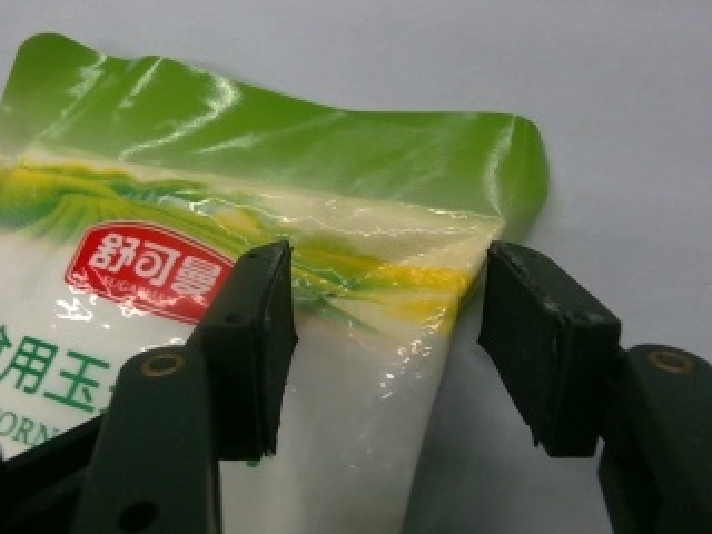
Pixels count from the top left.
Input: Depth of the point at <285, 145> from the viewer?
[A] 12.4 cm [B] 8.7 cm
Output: A
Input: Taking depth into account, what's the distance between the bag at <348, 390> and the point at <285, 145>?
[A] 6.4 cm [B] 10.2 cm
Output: A
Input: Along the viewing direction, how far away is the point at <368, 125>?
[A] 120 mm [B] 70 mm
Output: A
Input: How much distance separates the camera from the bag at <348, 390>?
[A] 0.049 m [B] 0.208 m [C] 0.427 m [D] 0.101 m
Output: D
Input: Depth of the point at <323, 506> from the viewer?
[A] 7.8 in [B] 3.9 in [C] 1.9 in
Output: B
